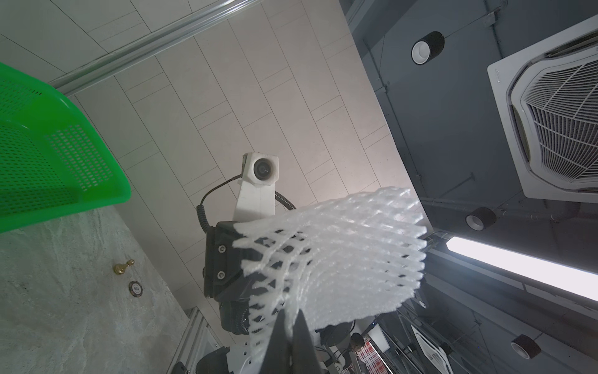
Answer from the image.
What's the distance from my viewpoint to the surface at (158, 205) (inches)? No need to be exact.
26 in from the camera.

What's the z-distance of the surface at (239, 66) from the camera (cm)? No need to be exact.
Around 65 cm.

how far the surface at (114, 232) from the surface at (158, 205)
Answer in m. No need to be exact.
My estimate is 0.14 m.

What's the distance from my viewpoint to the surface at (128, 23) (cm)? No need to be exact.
It's 51 cm away.

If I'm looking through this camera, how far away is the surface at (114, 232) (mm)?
The depth is 527 mm.

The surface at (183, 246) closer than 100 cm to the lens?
yes

